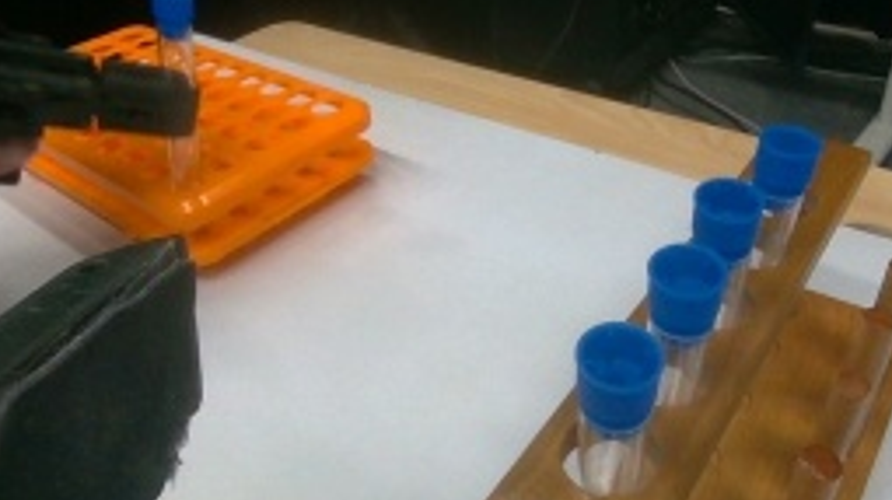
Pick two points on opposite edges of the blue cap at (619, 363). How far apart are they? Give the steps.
Actual size ≈ 2.0 cm
Edges: (619, 323), (619, 431)
Apparent size = 431 - 323 = 108 px
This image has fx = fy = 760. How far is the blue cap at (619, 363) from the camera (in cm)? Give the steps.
Depth = focal length * actual size / apparent size = 760 * 2.0 / 108 = 14.1 cm
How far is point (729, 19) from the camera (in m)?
2.146
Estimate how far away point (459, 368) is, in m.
0.312
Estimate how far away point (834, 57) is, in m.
1.953
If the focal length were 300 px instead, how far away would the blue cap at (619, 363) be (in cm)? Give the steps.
Depth = focal length * actual size / apparent size = 300 * 2.0 / 108 = 5.6 cm
